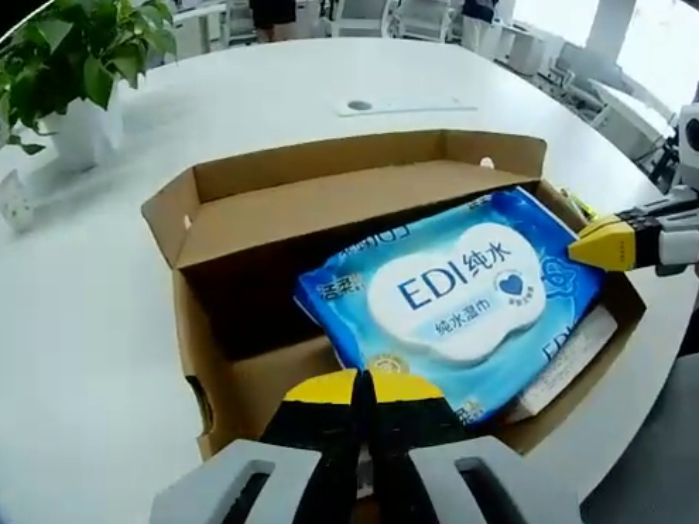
Estimate depth: the blue wipes pack located at x=461, y=290. 14.9 cm
Distance, the cardboard box located at x=267, y=394 to the blue wipes pack located at x=461, y=290? 14.7 cm
Okay, how far behind the white carton located at x=581, y=353 does pixel x=127, y=156 sit? 20.8 cm
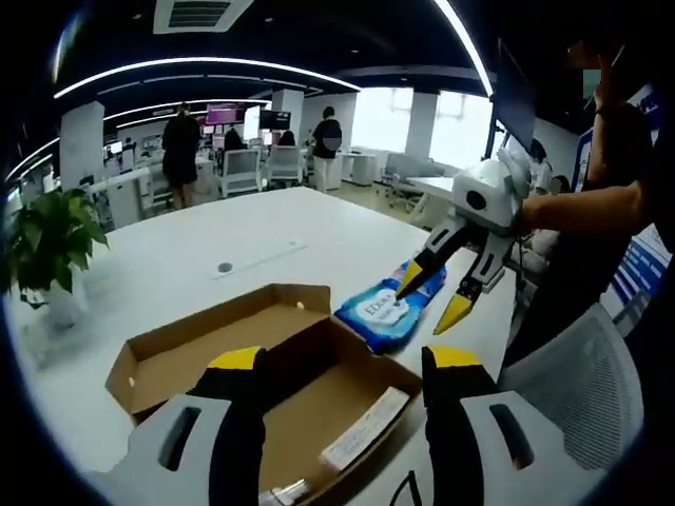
Estimate depth: pixel x=280, y=438. 19.0 cm
Distance, pixel x=477, y=103 to pixel x=226, y=337? 535.2 cm
Okay, how far behind pixel x=185, y=106 does pixel x=429, y=142 sit? 269.9 cm
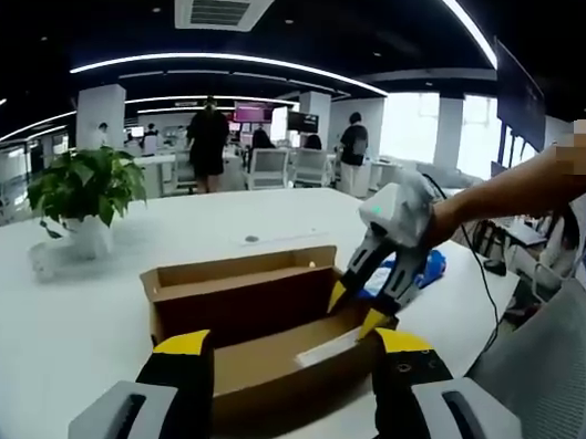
Estimate depth: the open cardboard shoe box located at x=252, y=311. 32.5 cm
Distance, pixel x=285, y=37 to the open cardboard shoe box located at x=252, y=311? 427.7 cm
Okay, how far behind pixel x=199, y=179 does pixel x=172, y=108 sit? 243.3 cm
